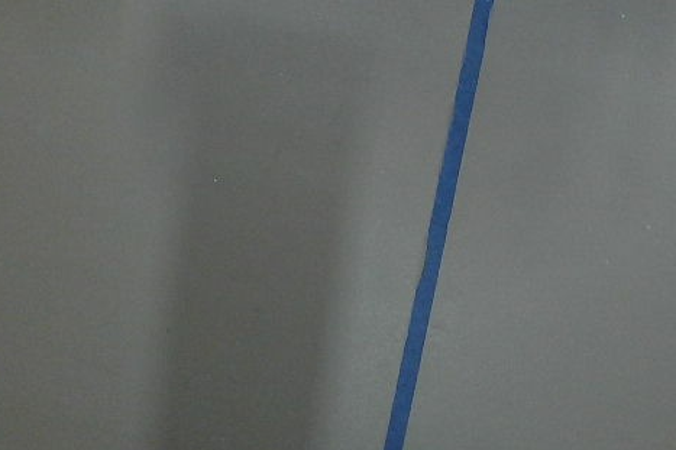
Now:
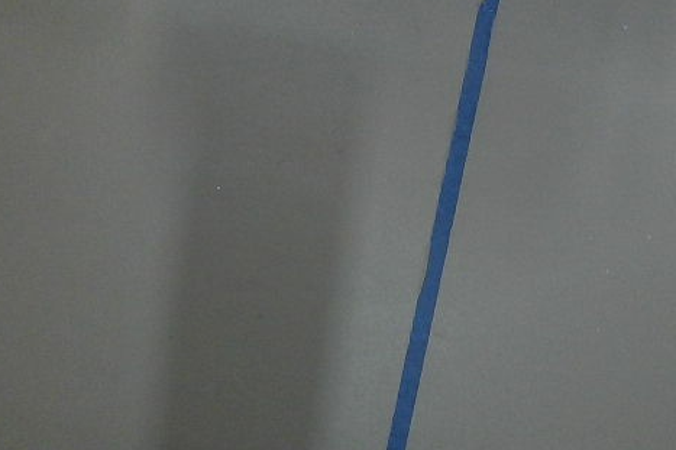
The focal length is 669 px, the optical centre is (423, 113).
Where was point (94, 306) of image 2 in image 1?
[92, 299]
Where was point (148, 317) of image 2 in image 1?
[145, 310]
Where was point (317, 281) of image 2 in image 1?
[315, 273]
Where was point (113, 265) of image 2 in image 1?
[110, 258]
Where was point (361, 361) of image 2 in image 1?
[359, 353]
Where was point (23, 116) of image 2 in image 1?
[18, 109]
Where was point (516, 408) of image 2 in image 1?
[515, 400]
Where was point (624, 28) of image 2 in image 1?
[623, 17]
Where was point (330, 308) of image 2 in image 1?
[328, 301]
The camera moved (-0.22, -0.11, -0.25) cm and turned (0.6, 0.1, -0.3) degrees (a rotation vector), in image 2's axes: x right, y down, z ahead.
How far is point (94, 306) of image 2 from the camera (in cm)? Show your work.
Same point in image 1: (92, 299)
Lens distortion: small
Without the rotation = (92, 299) rotated by (-0.6, -0.1, 0.3) degrees = (89, 305)
Parallax in x = 89 - 94 = -5 px, too small to triangulate
Depth ≈ 36.9 cm
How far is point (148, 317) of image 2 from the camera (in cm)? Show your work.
Same point in image 1: (145, 310)
Lens distortion: small
Without the rotation = (145, 310) rotated by (-0.6, -0.1, 0.3) degrees = (142, 316)
Parallax in x = 142 - 148 = -6 px, too small to triangulate
Depth ≈ 36.8 cm
